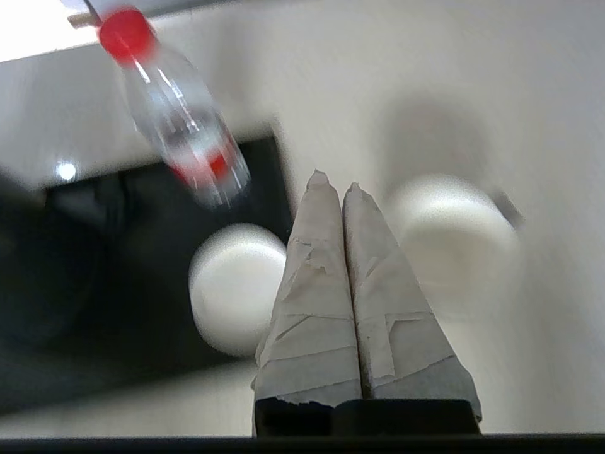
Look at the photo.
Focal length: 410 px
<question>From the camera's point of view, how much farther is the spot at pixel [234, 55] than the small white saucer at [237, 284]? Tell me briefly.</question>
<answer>Estimated 3.8 inches.</answer>
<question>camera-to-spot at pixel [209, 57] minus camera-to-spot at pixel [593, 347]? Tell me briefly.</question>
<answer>5.9 inches.</answer>
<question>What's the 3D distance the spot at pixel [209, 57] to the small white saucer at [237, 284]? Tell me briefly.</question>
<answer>Looks like 11.2 inches.</answer>
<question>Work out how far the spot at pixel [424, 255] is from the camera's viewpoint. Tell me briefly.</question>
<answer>15.3 inches or so.</answer>
